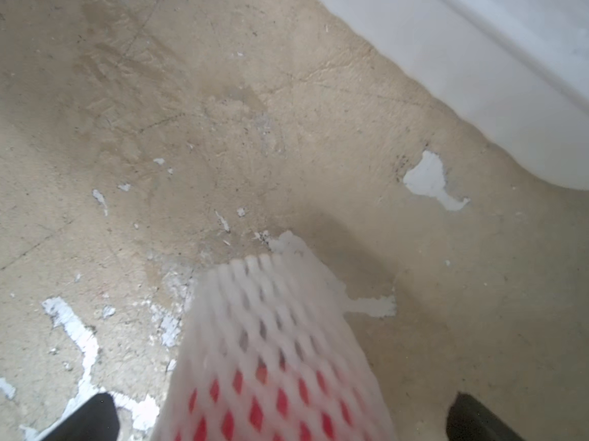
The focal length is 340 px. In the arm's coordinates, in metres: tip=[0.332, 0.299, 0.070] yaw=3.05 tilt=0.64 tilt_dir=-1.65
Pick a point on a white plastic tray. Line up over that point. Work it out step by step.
White plastic tray: at (482, 74)
Where the gripper would land: (284, 366)
Error right in the image ≈ 0.071 m
Error up in the image ≈ 0.104 m
Image right, in the arm's axes = (cos(yaw), sin(yaw)) = (cos(3.05), sin(3.05)) = (-0.996, 0.091)
Image up, in the arm's axes = (-sin(yaw), cos(yaw)) = (-0.091, -0.996)
Move = error right · image right + error up · image up = 0.071 · (-0.996, 0.091) + 0.104 · (-0.091, -0.996) = (-0.080, -0.097) m
Target = tip + move = (0.332, 0.299) + (-0.080, -0.097) = (0.252, 0.202) m
Length of the move = √((-0.080)² + (-0.097)²) = 0.126 m
Lined up to begin with (within 0.02 m)? 0.126 ≥ 0.02, so no
